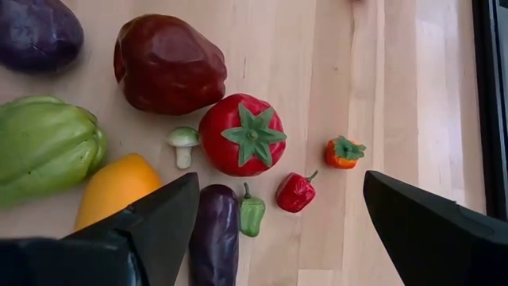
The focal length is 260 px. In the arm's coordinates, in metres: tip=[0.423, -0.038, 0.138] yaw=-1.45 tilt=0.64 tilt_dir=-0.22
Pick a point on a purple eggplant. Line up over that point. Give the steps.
Purple eggplant: pixel (214, 237)
Spot straight below the gripper: (234, 197)
Error right in the image ≈ -0.015 m
Error up in the image ≈ -0.029 m
Image right, in the arm's axes = (cos(yaw), sin(yaw)) = (cos(-1.45), sin(-1.45)) = (0.121, -0.993)
Image up, in the arm's axes = (-sin(yaw), cos(yaw)) = (0.993, 0.121)
Move = error right × image right + error up × image up = -0.015 × (0.121, -0.993) + (-0.029) × (0.993, 0.121) = (-0.031, 0.011) m
New position = tip + move = (0.423, -0.038) + (-0.031, 0.011) = (0.392, -0.027) m
Length of the move = √((-0.031)² + 0.011²) = 0.033 m
Lined up already (within 0.02 m)? 0.033 ≥ 0.02, so no
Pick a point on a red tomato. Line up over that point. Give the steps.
Red tomato: pixel (242, 137)
Spot straight below the gripper: (234, 197)
Error right in the image ≈ 0.001 m
Error up in the image ≈ 0.041 m
Image right, in the arm's axes = (cos(yaw), sin(yaw)) = (cos(-1.45), sin(-1.45)) = (0.121, -0.993)
Image up, in the arm's axes = (-sin(yaw), cos(yaw)) = (0.993, 0.121)
Move = error right × image right + error up × image up = 0.001 × (0.121, -0.993) + 0.041 × (0.993, 0.121) = (0.041, 0.004) m
New position = tip + move = (0.423, -0.038) + (0.041, 0.004) = (0.464, -0.034) m
Length of the move = √(0.041² + 0.004²) = 0.041 m
Lined up already (within 0.02 m)? 0.041 ≥ 0.02, so no
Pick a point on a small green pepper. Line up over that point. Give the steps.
Small green pepper: pixel (252, 207)
Spot straight below the gripper: (234, 197)
Error right in the image ≈ 0.019 m
Error up in the image ≈ -0.007 m
Image right, in the arm's axes = (cos(yaw), sin(yaw)) = (cos(-1.45), sin(-1.45)) = (0.121, -0.993)
Image up, in the arm's axes = (-sin(yaw), cos(yaw)) = (0.993, 0.121)
Move = error right × image right + error up × image up = 0.019 × (0.121, -0.993) + (-0.007) × (0.993, 0.121) = (-0.005, -0.020) m
New position = tip + move = (0.423, -0.038) + (-0.005, -0.020) = (0.418, -0.058) m
Length of the move = √((-0.005)² + (-0.020)²) = 0.021 m
Lined up already (within 0.02 m)? 0.021 ≥ 0.02, so no
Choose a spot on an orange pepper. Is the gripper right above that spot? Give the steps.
Orange pepper: pixel (343, 152)
Spot straight below the gripper: (234, 197)
Error right in the image ≈ 0.108 m
Error up in the image ≈ 0.044 m
Image right, in the arm's axes = (cos(yaw), sin(yaw)) = (cos(-1.45), sin(-1.45)) = (0.121, -0.993)
Image up, in the arm's axes = (-sin(yaw), cos(yaw)) = (0.993, 0.121)
Move = error right × image right + error up × image up = 0.108 × (0.121, -0.993) + 0.044 × (0.993, 0.121) = (0.057, -0.102) m
New position = tip + move = (0.423, -0.038) + (0.057, -0.102) = (0.480, -0.140) m
Length of the move = √(0.057² + (-0.102)²) = 0.117 m
Lined up (within 0.02 m)? 0.117 ≥ 0.02, so no
